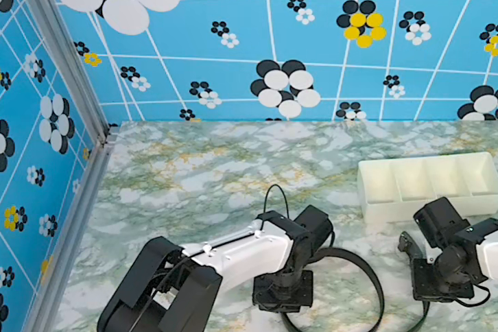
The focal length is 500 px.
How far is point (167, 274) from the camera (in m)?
0.558
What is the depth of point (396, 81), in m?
1.172
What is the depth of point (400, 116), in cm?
124.8
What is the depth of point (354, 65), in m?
1.129
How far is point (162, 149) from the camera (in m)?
1.196
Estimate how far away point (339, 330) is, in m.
0.913
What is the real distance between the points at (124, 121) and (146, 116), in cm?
6.2
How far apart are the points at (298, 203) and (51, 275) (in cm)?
53.0
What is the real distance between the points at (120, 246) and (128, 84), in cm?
38.6
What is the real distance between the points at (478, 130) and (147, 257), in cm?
93.7
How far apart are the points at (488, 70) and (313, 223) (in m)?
0.611
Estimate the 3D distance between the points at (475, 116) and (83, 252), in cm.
94.2
